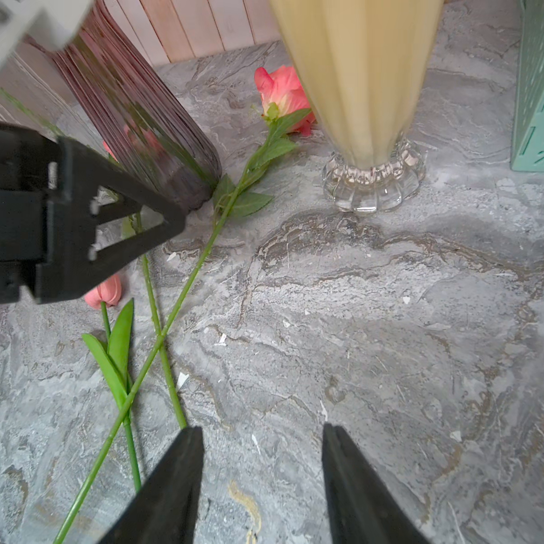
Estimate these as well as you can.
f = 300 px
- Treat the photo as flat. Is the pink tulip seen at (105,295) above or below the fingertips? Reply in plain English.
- In the photo, the pink tulip seen at (105,295) is above the fingertips.
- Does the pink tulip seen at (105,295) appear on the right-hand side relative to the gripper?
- no
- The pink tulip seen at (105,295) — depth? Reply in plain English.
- About 0.323 metres from the camera.
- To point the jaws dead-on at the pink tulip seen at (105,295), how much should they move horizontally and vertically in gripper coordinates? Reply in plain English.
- Move the gripper 0.171 metres left and 0.081 metres down.
